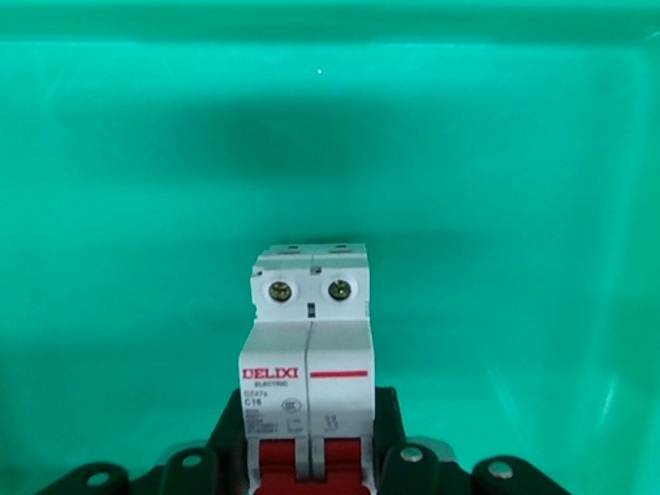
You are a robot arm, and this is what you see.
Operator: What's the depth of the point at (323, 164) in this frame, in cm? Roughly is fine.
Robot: approx. 19 cm
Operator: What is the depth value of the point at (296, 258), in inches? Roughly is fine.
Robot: approx. 7 in
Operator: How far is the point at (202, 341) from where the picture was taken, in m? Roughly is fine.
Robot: approx. 0.22 m
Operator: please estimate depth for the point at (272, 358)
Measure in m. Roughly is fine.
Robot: approx. 0.14 m
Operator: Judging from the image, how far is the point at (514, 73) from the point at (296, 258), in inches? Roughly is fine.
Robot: approx. 4 in
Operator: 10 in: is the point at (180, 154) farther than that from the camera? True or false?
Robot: false
